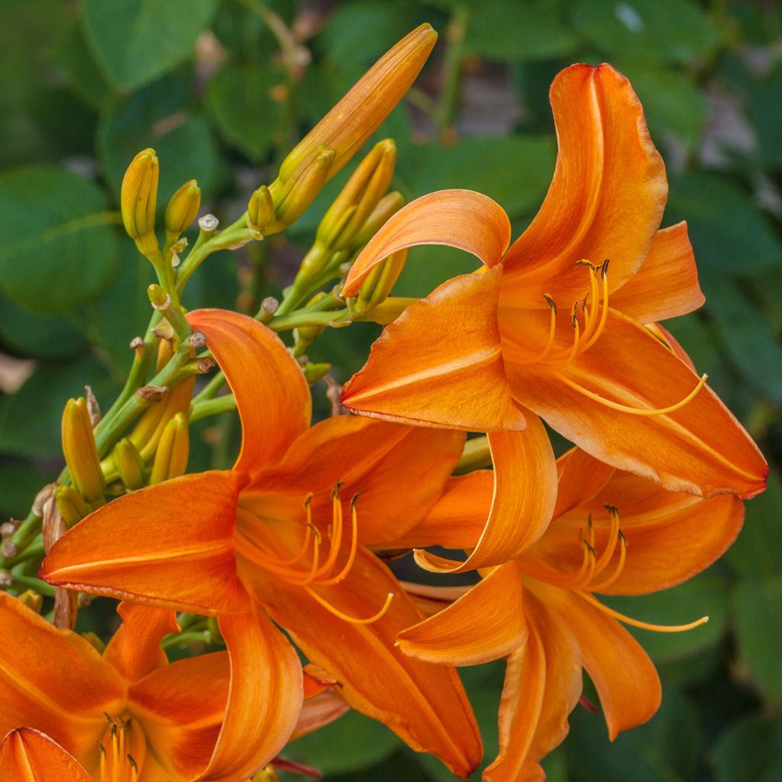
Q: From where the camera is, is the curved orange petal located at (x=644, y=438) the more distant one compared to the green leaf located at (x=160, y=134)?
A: No
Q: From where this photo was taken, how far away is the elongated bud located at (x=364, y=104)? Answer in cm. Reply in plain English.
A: 44.3 centimetres from the camera.
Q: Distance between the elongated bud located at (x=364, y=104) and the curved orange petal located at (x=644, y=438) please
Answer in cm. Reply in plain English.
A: That's roughly 11.9 centimetres.
